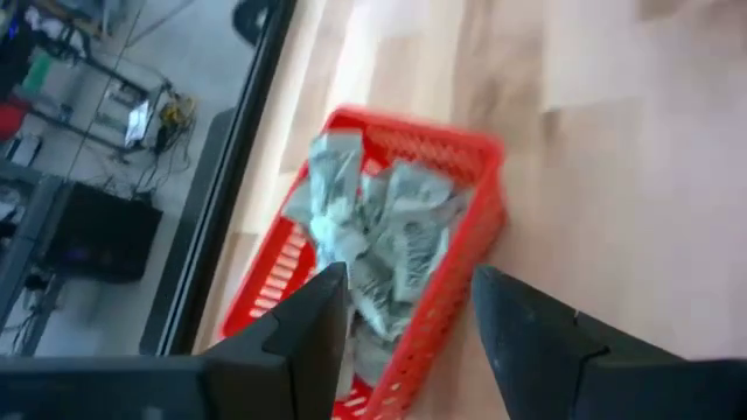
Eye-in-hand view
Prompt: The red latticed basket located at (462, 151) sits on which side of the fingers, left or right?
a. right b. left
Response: a.

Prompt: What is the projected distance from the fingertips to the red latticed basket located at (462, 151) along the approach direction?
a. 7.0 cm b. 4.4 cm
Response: a.

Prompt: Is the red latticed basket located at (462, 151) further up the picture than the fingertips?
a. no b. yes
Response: b.

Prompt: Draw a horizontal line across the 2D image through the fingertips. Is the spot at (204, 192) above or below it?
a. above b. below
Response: a.

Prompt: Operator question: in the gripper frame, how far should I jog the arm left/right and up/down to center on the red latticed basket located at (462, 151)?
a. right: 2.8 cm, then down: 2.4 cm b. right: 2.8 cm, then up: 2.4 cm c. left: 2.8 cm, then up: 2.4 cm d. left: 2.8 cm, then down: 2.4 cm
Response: b.

